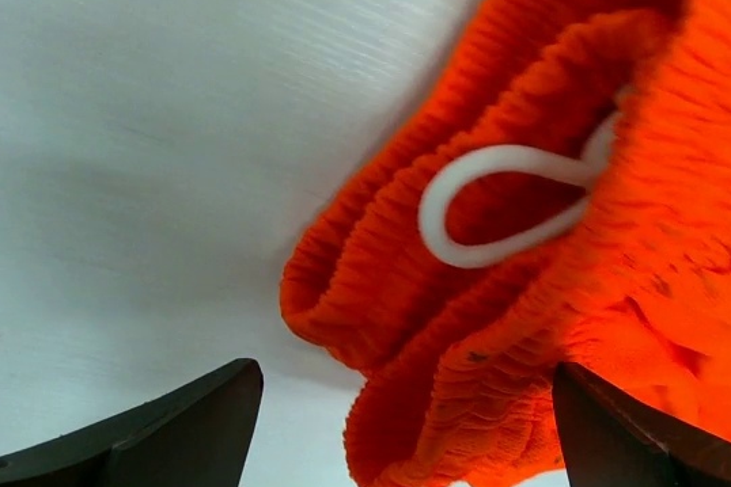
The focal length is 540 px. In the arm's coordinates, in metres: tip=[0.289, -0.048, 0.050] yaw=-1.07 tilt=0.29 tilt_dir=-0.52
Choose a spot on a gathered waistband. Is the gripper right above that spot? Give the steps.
Gathered waistband: at (447, 377)
Spot straight below the gripper: (401, 365)
Offset right in the image: about 0.009 m
Offset up in the image: about 0.009 m, ignoring height (the point only appears below the landing spot because of the viewpoint)
Image right, in the arm's axes = (cos(yaw), sin(yaw)) = (cos(-1.07), sin(-1.07)) = (0.480, -0.877)
Image up, in the arm's axes = (-sin(yaw), cos(yaw)) = (0.877, 0.480)
Move = offset right * image right + offset up * image up = 0.009 * (0.480, -0.877) + 0.009 * (0.877, 0.480) = (0.012, -0.004) m
New position = tip + move = (0.289, -0.048) + (0.012, -0.004) = (0.301, -0.052) m
Distance to move = sqrt(0.012^2 + (-0.004)^2) = 0.013 m
Lined up (within 0.02 m)? 0.013 < 0.02, so yes
